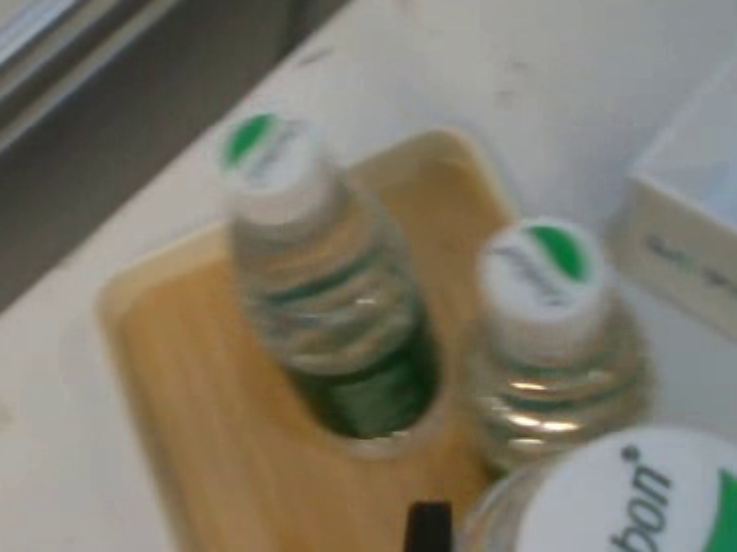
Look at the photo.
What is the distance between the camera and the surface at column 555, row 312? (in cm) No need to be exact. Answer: Approx. 31 cm
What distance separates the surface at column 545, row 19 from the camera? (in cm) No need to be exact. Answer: Approx. 59 cm
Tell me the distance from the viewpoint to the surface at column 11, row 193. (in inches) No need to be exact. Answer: Approx. 29 in
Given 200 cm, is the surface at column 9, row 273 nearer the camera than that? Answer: Yes
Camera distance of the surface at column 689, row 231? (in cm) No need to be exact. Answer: Approx. 45 cm
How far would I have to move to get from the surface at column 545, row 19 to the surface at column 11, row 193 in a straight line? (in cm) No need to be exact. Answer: Approx. 34 cm
